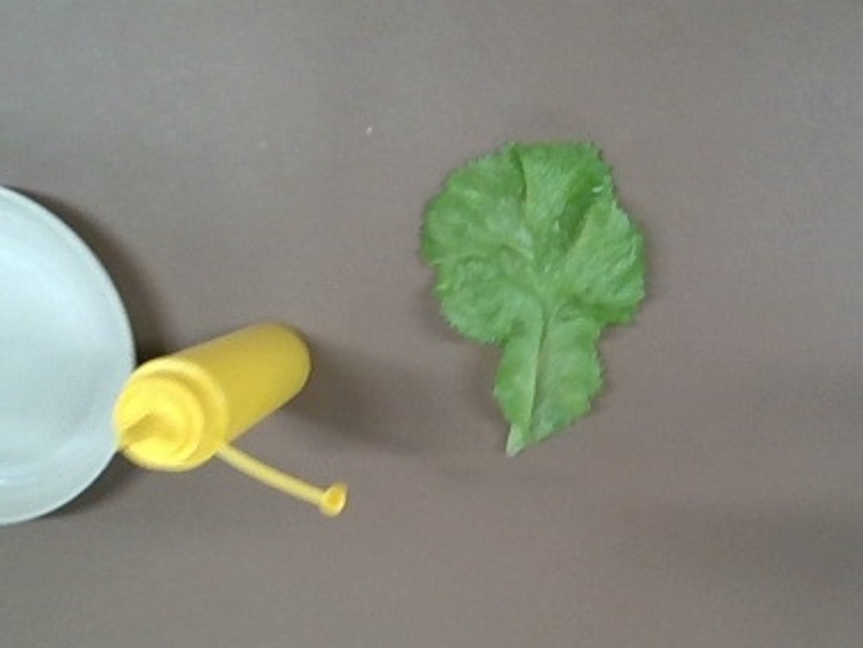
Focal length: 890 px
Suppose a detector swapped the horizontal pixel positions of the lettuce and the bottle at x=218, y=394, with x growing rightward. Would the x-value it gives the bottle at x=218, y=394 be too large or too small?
too large
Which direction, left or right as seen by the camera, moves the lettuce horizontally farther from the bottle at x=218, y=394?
right
